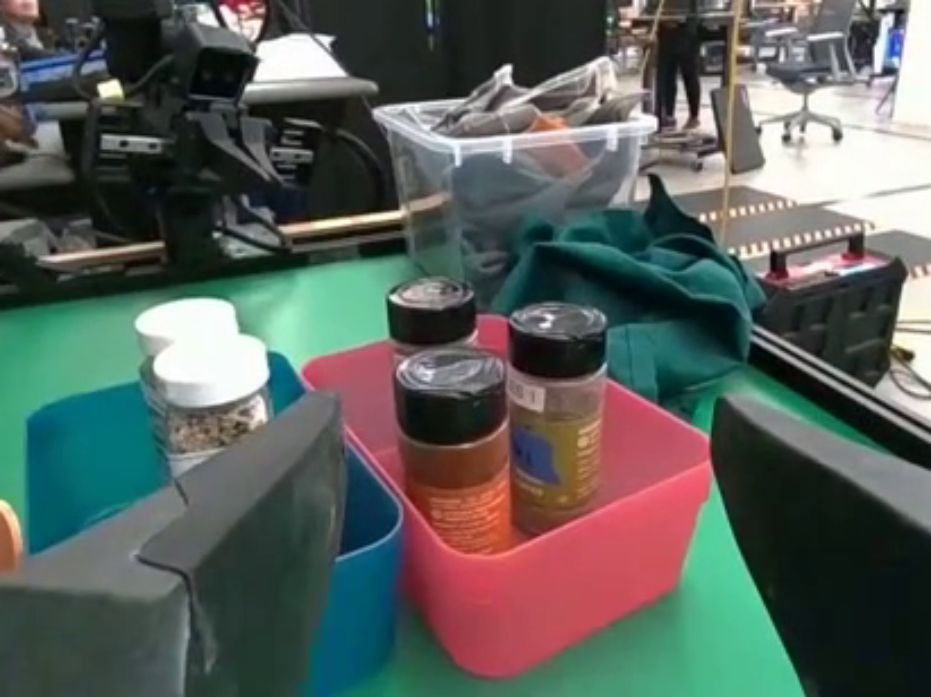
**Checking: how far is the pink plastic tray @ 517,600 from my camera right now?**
approx. 10.5 inches

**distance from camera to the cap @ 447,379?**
approx. 11.2 inches

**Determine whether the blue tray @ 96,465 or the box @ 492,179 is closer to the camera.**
the blue tray

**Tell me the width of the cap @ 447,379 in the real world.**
approx. 1.7 inches

